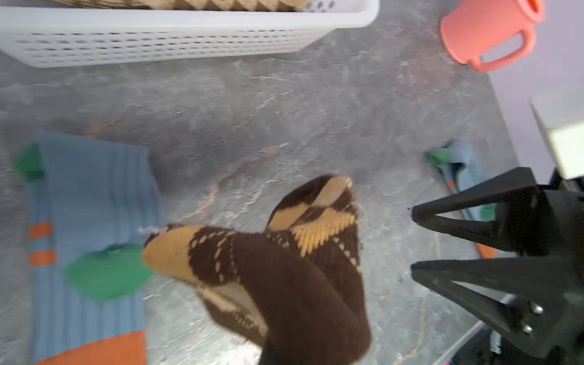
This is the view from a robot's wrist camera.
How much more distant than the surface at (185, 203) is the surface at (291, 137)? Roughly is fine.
Close to 64 mm.
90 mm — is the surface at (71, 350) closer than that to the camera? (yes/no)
No
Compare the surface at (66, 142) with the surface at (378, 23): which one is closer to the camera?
The surface at (66, 142) sits closer.
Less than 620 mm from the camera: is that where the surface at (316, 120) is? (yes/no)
Yes
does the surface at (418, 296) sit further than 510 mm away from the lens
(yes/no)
No
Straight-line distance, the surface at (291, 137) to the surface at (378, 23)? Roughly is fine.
Looks like 261 mm.
